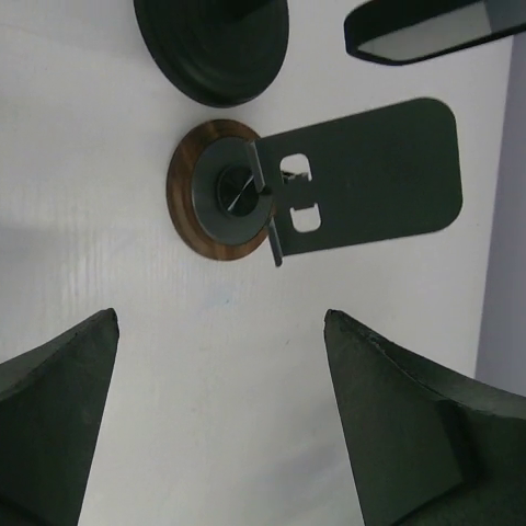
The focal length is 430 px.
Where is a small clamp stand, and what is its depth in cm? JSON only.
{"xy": [381, 180], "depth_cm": 20.1}
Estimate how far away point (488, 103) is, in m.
0.569
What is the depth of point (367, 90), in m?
0.389
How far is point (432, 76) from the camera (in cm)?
46.5
